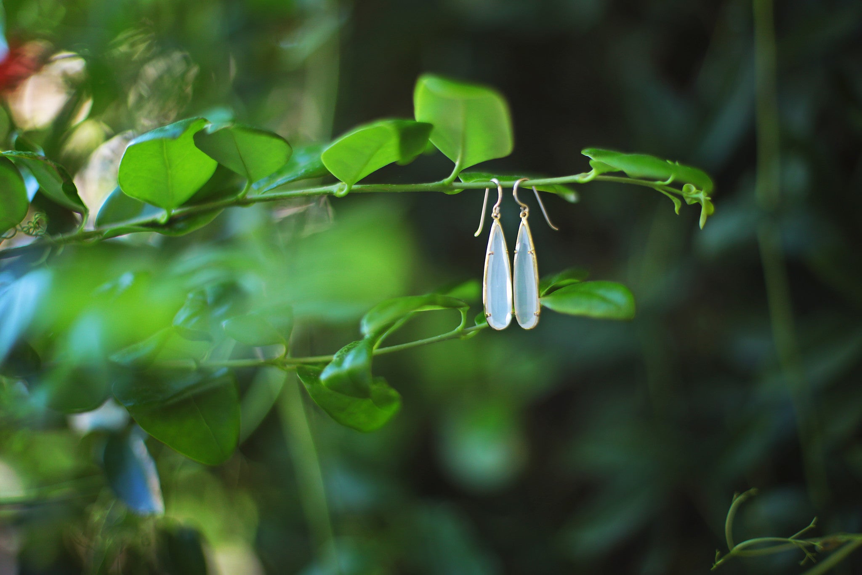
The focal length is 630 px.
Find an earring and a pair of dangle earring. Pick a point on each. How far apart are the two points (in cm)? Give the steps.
Earring: pixel (496, 269), depth ≈ 19.1 cm
Pair of dangle earring: pixel (504, 272), depth ≈ 19.0 cm
Offset in the image plane ≈ 0.3 cm
Depth offset = 19.1 − 19.0 = 0.1 cm
Total distance = √(offset in the image plane² + depth offset²) = √(0.3² + 0.1²) = 0.3 cm
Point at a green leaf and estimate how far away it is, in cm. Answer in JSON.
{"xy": [650, 168], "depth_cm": 15.6}
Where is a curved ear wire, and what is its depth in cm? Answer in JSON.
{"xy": [485, 204], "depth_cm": 18.9}
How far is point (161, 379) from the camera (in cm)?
20.1
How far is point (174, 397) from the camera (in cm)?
19.7
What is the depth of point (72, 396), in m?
0.19
